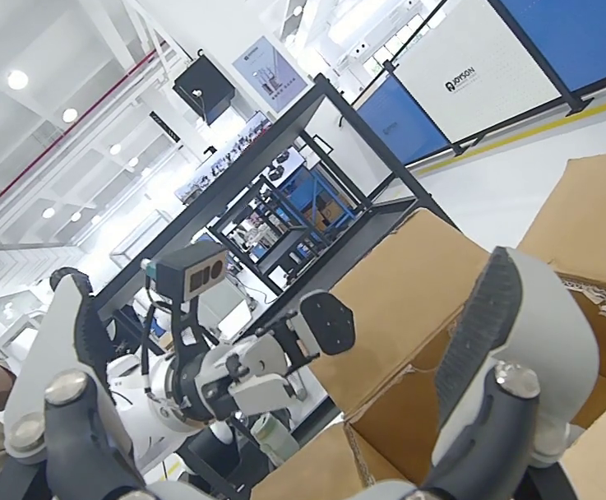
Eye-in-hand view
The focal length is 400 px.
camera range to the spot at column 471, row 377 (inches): 3.3
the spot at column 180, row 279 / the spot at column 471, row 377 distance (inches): 10.5
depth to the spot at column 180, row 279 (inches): 12.4
